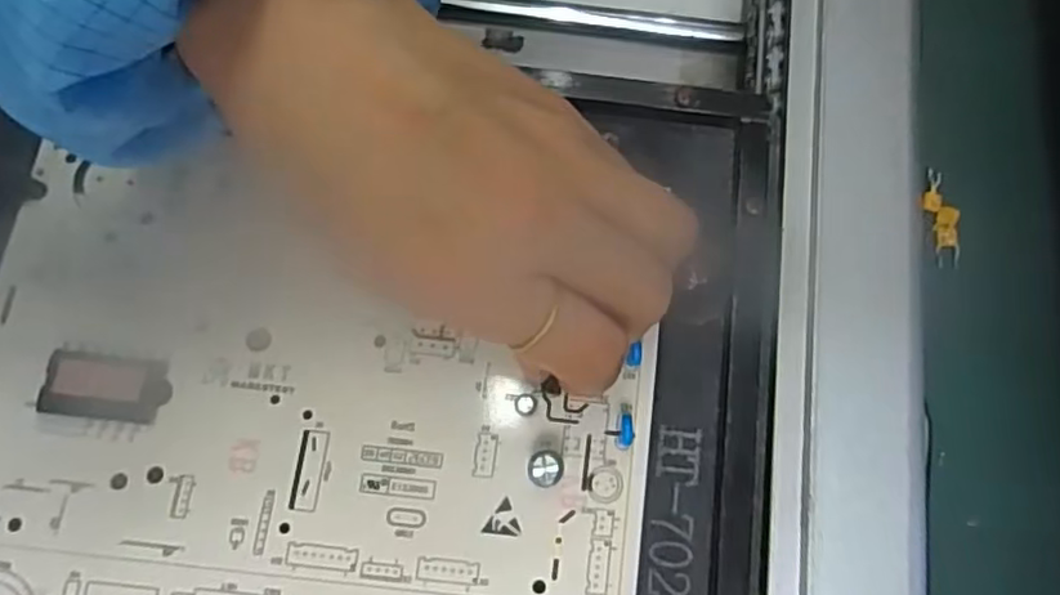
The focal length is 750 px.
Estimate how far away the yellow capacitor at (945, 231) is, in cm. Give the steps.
Edges: (944, 205), (943, 264)
Physical size: about 2.0 cm
Apparent size = sqrt((944 - 943)^2 + (264 - 205)^2) = 59 px
Depth = focal length * physical size / apparent size = 750 * 2.0 / 59 = 25.4 cm
